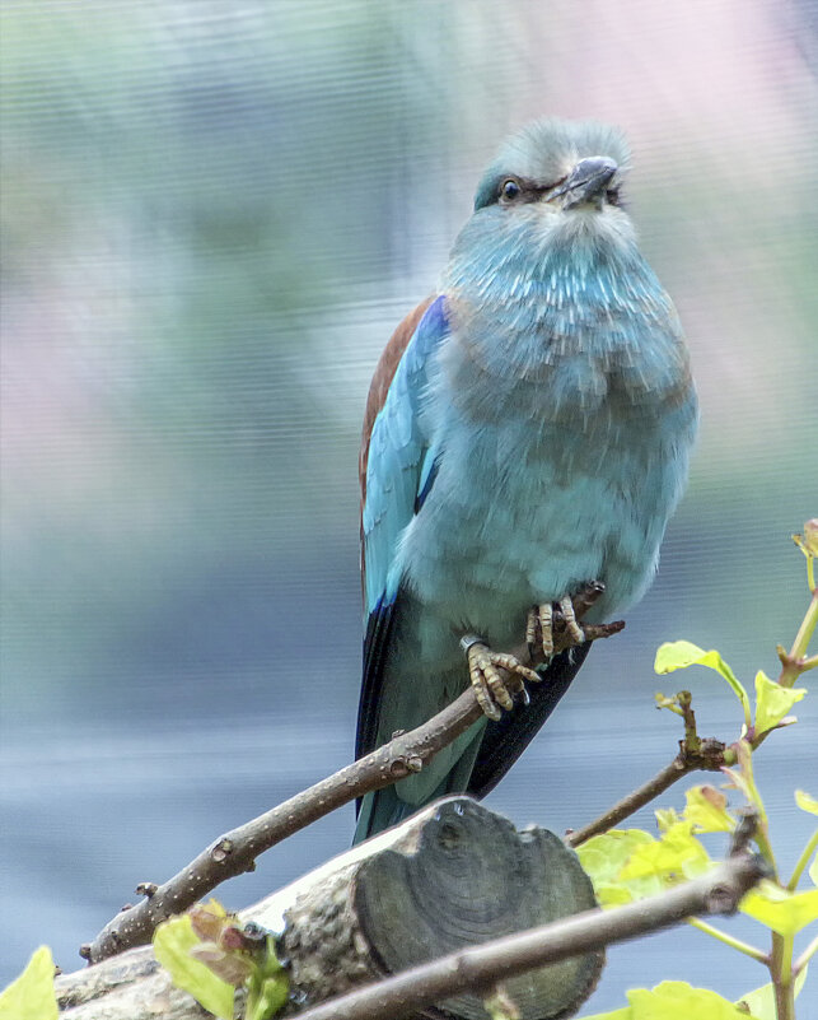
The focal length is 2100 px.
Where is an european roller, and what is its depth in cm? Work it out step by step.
Location: (518, 461)
Opposite edges: (411, 813), (599, 125)
Size in the image = √((599 - 411)² + (813 - 125)²) = 713 px
True size ≈ 27.6 cm
Depth = focal length · true size / size in the image = 2100 · 27.6 / 713 = 81.3 cm
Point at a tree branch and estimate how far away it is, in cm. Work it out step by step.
Location: (305, 807)
Opposite edges: (84, 956), (622, 624)
Size in the image = √((622 - 84)² + (956 - 624)²) = 632 px
True size ≈ 19.2 cm
Depth = focal length · true size / size in the image = 2100 · 19.2 / 632 = 63.8 cm
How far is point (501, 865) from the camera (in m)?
0.580
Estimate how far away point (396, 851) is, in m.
0.567
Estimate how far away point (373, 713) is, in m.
0.864
